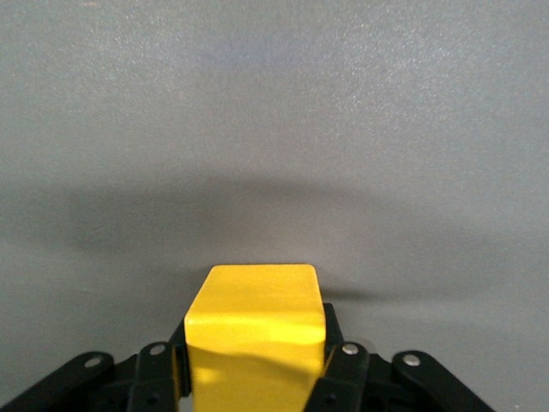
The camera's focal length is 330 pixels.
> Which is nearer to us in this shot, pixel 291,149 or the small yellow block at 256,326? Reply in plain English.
Out of pixel 291,149 and the small yellow block at 256,326, closest to the camera is the small yellow block at 256,326.
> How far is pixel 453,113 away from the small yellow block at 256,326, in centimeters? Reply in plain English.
The segment joining pixel 453,113 and the small yellow block at 256,326 has a length of 12.7 cm.
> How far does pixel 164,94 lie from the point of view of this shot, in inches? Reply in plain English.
Seen from the camera, pixel 164,94 lies at a depth of 5.9 in.
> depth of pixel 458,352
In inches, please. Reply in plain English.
Relative to the camera, pixel 458,352 sits at a depth of 6.8 in.
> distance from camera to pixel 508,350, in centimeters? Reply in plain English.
The estimated depth of pixel 508,350 from the camera is 17.3 cm.
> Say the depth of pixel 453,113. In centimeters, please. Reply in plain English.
The range from the camera to pixel 453,113 is 15.1 cm.
